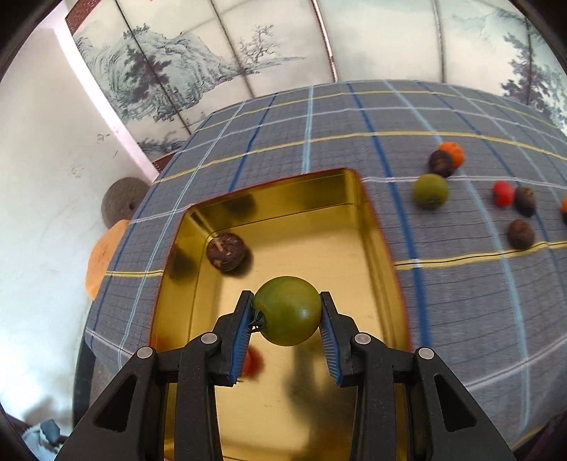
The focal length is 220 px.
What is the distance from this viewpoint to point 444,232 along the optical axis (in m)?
0.16

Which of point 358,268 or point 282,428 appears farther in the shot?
point 358,268

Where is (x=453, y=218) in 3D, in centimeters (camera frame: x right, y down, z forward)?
(16.7, -2.2, 16.8)

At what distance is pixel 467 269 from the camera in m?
0.14

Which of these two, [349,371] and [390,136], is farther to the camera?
[390,136]

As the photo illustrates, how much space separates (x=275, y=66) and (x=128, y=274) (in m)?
1.00

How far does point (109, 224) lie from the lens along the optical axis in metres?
1.10

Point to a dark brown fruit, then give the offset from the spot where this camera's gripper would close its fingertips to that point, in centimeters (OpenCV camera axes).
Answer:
[225, 251], offset (-5.4, -2.4, 6.5)

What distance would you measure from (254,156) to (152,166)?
1.55m

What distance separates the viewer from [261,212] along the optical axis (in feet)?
0.72

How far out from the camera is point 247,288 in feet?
0.64

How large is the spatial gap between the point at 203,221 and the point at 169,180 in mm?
230

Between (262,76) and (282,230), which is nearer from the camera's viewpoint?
(282,230)

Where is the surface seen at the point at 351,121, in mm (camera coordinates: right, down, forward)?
(113, -199, 316)

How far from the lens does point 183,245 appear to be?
197mm

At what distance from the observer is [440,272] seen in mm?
146

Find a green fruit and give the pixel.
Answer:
(286, 310)

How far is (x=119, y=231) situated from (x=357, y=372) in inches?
35.08

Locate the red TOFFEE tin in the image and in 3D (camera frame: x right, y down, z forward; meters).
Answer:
(319, 227), at (0.034, -0.013, 0.208)

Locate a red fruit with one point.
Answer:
[503,193]

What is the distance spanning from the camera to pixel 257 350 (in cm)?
15.8
